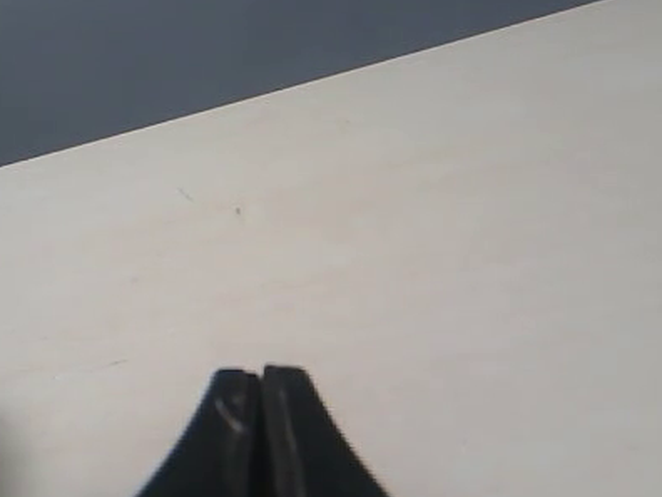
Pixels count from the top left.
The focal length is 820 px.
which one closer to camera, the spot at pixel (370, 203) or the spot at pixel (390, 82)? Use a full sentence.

Measured from the camera, the closer of the spot at pixel (370, 203) and the spot at pixel (390, 82) is the spot at pixel (370, 203).

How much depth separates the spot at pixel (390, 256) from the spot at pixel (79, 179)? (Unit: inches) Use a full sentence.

Behind the spot at pixel (390, 256), at a greater camera distance, sits the spot at pixel (79, 179), by 6.2 inches.

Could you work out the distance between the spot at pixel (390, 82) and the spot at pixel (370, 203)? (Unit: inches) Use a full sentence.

The distance of the spot at pixel (390, 82) from the spot at pixel (370, 203) is about 6.0 inches.

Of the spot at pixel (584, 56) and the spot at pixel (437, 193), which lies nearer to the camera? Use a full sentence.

Comparing the spot at pixel (584, 56) and the spot at pixel (437, 193), the smaller distance from the camera belongs to the spot at pixel (437, 193).

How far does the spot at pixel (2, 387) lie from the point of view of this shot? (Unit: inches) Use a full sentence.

The camera sees the spot at pixel (2, 387) at a depth of 16.4 inches.

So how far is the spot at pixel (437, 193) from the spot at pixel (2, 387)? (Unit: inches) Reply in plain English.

Straight-line distance, the spot at pixel (437, 193) to the spot at pixel (2, 387): 10.0 inches.

